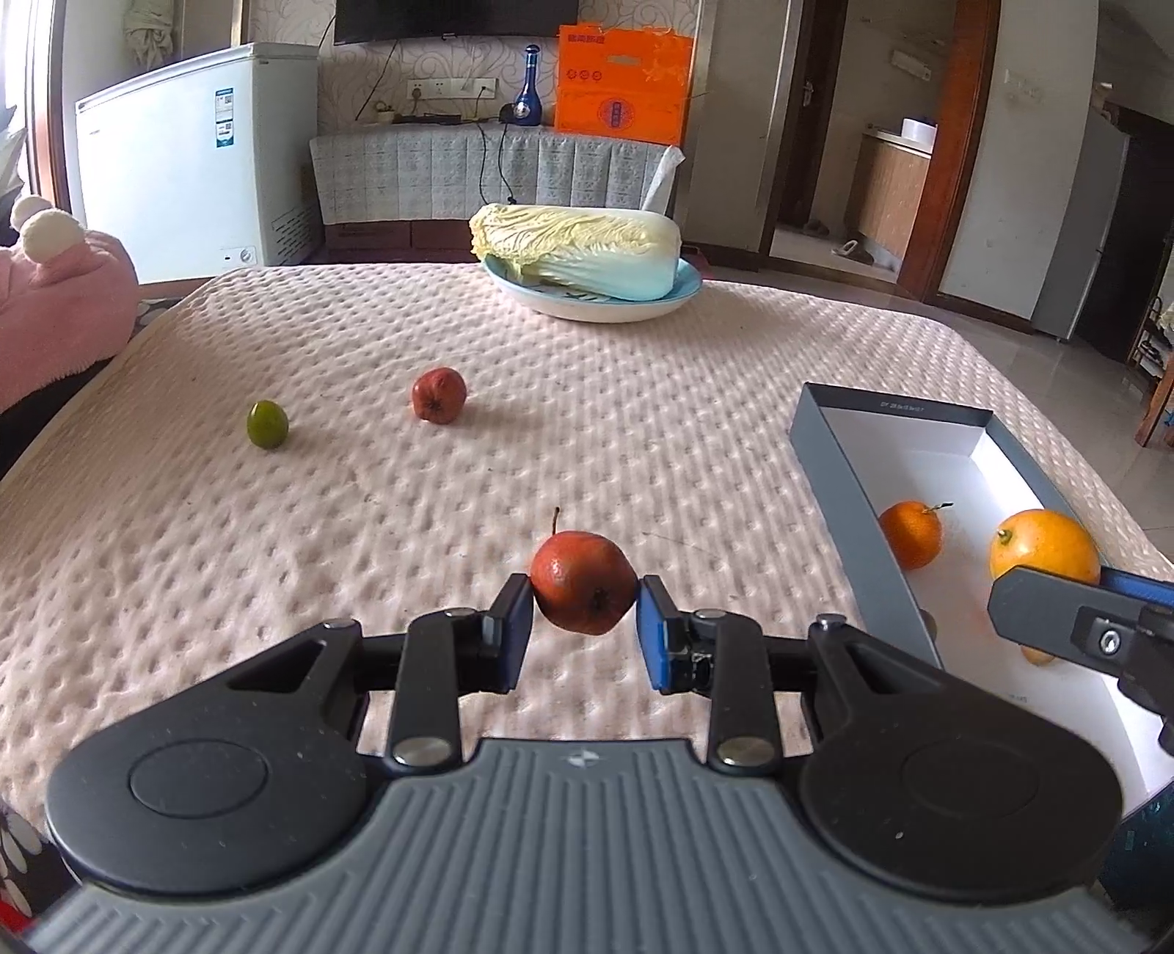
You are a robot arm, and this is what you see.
Q1. With focus locked on the red stemmed fruit @ x=584, y=582, does the napa cabbage sit in front of the focus or behind the focus?
A1. behind the focus

Q2. To touch the napa cabbage, would the camera have to travel farther than the green fruit @ x=266, y=424 is from it?
A2. yes

Q3. Seen from the reverse side of a transparent slide of this photo, which side of the green fruit @ x=266, y=424 is the red stemmed fruit @ x=584, y=582 on: left or right?
A3. left

Q4. Does the part of the box @ x=837, y=470 fall inside the left half of the frame?
A4. no

Q5. Rotate the picture 90 degrees anticlockwise: which edge, bottom or top, is the box @ x=837, y=470 now closer to?
A5. top

Q6. Suppose you trimmed away the right half of the picture. Would most of the green fruit @ x=266, y=424 remain?
A6. yes

